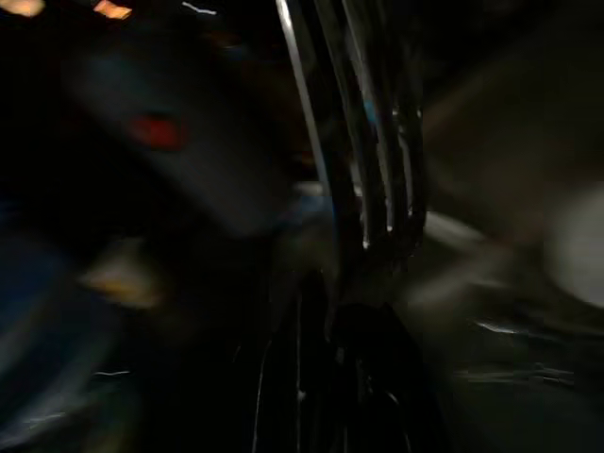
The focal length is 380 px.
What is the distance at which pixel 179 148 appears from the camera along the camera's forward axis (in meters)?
0.39

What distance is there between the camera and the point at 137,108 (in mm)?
373

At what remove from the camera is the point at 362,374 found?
73mm

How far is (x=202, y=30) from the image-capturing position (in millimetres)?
402

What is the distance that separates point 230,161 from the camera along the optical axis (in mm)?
409

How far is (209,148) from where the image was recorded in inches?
15.68

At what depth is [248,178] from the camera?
1.377 ft

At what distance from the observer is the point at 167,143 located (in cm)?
38.9

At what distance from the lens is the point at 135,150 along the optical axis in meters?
0.40
